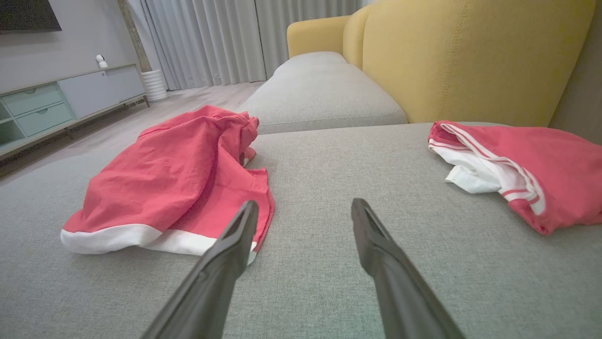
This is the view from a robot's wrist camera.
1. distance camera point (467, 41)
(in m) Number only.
0.46
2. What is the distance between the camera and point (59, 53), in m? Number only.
2.03
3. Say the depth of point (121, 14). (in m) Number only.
2.71
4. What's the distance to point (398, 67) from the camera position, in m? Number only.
0.76
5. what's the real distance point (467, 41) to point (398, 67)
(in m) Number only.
0.32
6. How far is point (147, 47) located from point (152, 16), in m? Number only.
0.43
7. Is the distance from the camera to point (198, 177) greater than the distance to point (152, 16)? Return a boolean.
false
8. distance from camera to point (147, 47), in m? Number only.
3.10
